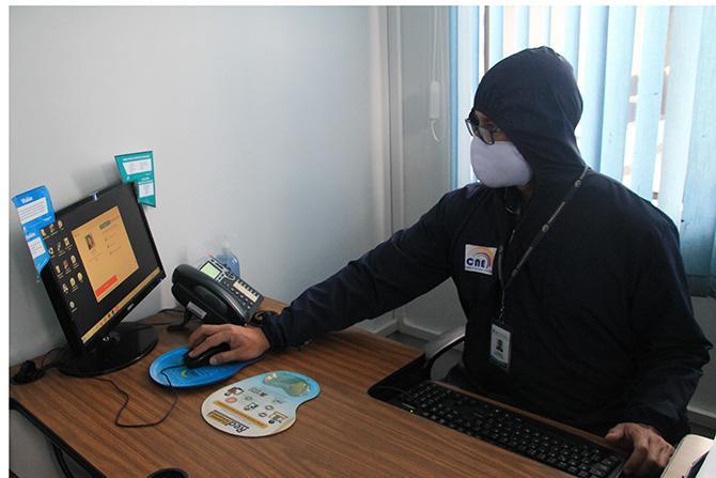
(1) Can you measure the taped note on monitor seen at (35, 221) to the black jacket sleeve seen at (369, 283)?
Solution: 67 cm
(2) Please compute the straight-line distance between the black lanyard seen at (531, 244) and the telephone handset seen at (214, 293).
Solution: 66 cm
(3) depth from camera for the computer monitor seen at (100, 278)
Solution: 154 cm
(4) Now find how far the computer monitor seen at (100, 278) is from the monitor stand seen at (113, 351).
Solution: 17 cm
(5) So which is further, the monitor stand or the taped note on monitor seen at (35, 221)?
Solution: the monitor stand
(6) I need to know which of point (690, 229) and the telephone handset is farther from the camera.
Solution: point (690, 229)
